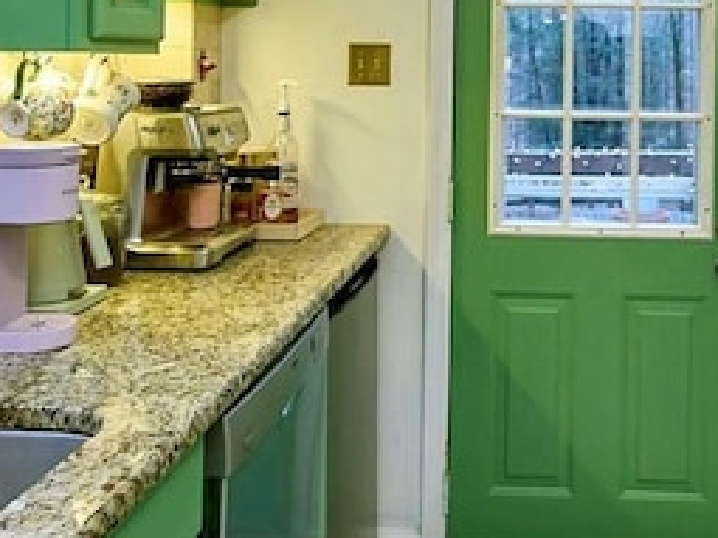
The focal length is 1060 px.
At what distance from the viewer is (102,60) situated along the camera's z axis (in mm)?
2336

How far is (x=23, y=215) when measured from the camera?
1.73 meters

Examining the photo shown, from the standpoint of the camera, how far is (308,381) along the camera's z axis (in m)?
2.07

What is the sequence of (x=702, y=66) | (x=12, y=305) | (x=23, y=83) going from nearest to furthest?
(x=12, y=305) → (x=23, y=83) → (x=702, y=66)

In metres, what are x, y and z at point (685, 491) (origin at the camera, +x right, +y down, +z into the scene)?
(0.90, 0.62, 2.91)

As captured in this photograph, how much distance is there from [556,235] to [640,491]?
0.75 m

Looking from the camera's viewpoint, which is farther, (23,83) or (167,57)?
(167,57)

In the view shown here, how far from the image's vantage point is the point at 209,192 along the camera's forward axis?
2.60 metres

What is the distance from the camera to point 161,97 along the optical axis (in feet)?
8.60

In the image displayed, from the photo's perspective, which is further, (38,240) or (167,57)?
(167,57)

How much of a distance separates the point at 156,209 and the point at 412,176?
0.73 m

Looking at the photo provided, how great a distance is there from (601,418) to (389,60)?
1.15 meters

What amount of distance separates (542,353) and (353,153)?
30.2 inches

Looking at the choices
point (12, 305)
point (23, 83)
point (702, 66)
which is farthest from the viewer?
point (702, 66)

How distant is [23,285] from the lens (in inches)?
72.4

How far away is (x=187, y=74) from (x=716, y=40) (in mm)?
1409

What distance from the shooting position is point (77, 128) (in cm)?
216

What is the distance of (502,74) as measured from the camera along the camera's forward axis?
9.47 ft

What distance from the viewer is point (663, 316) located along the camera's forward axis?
113 inches

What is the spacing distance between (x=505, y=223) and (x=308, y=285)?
95 cm

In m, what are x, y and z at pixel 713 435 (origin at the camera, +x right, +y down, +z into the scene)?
(0.98, 0.46, 2.87)

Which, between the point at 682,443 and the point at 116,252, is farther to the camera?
the point at 682,443

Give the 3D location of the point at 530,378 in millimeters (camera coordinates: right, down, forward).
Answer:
(481, 306, 2963)
